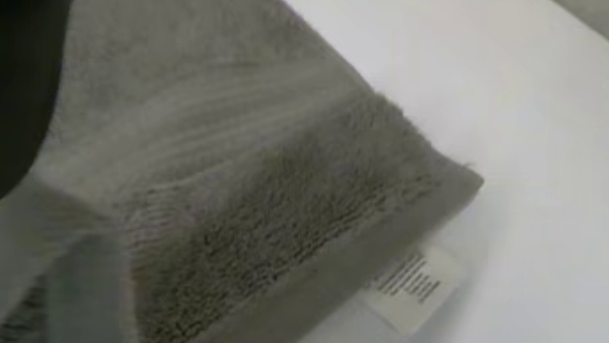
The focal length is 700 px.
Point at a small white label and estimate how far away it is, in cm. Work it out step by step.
Location: (414, 288)
Opposite edges: (396, 268), (438, 307)
Apparent size = sqrt((438 - 396)**2 + (307 - 268)**2) = 57 px
Actual size ~ 2.1 cm
Distance = focal length * actual size / apparent size = 700 * 2.1 / 57 = 25.8 cm
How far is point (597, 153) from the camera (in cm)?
41.2
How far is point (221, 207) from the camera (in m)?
0.24
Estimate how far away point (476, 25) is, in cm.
47.5
